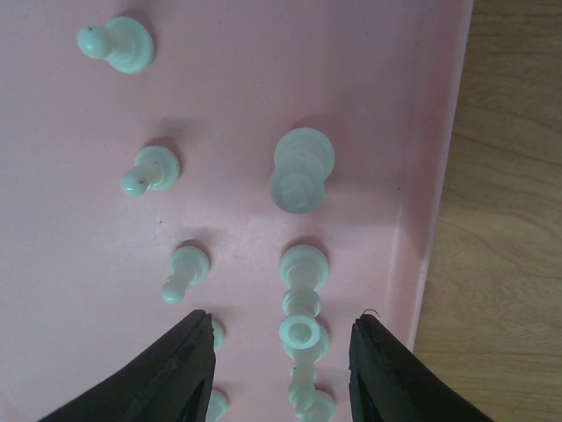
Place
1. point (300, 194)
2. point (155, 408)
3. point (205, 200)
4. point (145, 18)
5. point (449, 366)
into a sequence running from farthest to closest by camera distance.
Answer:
point (449, 366) > point (205, 200) > point (145, 18) > point (300, 194) > point (155, 408)

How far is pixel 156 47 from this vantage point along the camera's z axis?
10.8cm

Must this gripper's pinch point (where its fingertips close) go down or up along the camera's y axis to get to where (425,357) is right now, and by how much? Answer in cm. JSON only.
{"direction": "down", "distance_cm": 3.0}

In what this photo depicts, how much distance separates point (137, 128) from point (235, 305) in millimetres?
79

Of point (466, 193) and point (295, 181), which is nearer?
point (295, 181)

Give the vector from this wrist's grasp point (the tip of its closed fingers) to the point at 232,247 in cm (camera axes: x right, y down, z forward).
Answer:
(-2.0, -1.9, 3.8)

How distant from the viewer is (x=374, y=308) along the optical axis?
139mm

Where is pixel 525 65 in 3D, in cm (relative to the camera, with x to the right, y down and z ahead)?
(7.4, -4.4, 10.4)

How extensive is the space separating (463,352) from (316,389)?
0.067 meters

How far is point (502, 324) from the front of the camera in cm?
13.9

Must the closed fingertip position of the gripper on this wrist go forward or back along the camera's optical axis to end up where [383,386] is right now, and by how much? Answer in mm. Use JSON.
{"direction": "back", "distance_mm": 28}

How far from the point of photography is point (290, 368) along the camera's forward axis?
0.155 m

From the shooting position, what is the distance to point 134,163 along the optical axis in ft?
0.406

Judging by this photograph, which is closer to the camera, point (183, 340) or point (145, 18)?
point (183, 340)

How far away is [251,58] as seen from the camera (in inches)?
4.22

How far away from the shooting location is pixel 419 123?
0.109 meters

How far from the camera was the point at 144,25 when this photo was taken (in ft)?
0.349

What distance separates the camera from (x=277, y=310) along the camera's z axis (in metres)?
0.143

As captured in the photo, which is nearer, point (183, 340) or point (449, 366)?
point (183, 340)

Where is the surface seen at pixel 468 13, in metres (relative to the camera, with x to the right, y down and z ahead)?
(0.051, -0.053, 0.092)

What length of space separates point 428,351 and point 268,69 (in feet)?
0.430

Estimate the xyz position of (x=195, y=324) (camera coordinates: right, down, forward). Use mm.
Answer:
(-20, 26, 78)

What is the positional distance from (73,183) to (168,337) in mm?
88

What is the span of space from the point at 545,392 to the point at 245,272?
0.142 metres

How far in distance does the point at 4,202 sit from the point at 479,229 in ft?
0.599

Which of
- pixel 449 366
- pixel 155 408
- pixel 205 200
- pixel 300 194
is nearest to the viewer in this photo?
pixel 155 408

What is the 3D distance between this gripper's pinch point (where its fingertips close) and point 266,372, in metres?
0.074
